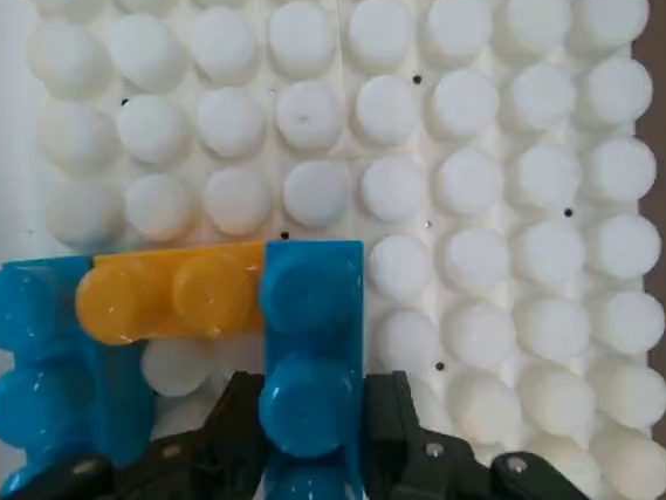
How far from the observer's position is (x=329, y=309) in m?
0.121

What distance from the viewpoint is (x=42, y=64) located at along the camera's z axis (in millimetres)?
181

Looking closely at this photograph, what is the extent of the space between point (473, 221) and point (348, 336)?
8.7 cm

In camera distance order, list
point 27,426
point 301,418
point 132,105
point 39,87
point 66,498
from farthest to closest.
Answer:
point 39,87 > point 132,105 > point 27,426 > point 301,418 > point 66,498

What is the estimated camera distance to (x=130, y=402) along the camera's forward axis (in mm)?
176

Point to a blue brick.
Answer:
(310, 353)

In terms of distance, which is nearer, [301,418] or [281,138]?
[301,418]

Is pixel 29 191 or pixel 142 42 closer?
pixel 142 42

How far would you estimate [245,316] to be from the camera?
14.5 centimetres

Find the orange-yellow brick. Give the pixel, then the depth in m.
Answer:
(172,293), 0.142 m

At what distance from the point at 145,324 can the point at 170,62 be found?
10.5 cm

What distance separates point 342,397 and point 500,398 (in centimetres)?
9.7

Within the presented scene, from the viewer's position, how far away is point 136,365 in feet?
0.594

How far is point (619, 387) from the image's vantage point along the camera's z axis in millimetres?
184

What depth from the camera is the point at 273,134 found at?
0.614ft

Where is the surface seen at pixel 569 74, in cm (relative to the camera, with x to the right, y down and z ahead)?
(10.0, -7.4, 18.7)

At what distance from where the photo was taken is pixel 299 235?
0.189 meters

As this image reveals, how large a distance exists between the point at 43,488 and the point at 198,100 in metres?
0.147

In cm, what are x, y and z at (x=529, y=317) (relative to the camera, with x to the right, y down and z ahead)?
(8.2, 2.8, 18.5)
